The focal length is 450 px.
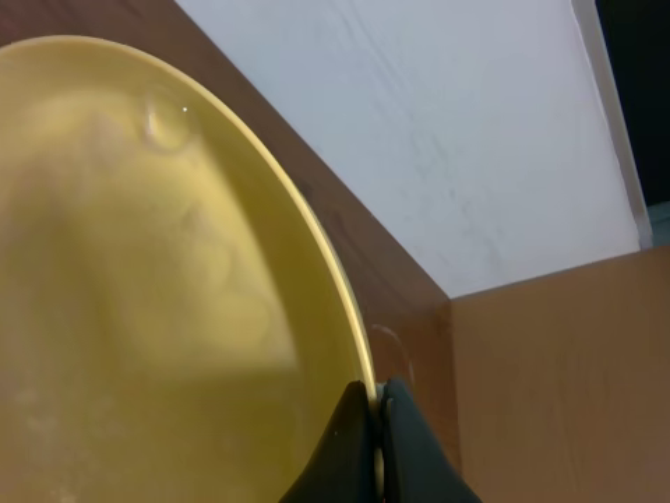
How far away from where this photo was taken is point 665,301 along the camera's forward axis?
27.62 inches

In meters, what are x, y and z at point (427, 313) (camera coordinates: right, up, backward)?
(0.175, -0.116, -0.838)

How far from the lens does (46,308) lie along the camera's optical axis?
0.143 metres

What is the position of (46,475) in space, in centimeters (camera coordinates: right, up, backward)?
(-8.7, -6.8, -14.3)

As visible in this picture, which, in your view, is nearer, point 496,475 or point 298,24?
point 298,24

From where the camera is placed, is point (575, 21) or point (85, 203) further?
point (575, 21)

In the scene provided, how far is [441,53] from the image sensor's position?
52.4 cm

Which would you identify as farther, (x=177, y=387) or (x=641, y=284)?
(x=641, y=284)

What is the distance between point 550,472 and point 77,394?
0.738 metres

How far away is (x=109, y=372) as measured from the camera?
0.451 ft

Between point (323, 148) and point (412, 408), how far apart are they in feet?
1.978

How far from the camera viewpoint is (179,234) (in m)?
0.126

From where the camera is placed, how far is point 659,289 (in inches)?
28.17

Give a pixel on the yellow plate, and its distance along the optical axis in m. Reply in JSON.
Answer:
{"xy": [105, 281], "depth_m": 0.136}

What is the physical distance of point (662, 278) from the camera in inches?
28.41

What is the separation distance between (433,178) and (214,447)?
61.3 centimetres

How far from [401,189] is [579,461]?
49.7cm

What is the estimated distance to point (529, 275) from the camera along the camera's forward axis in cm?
87.5
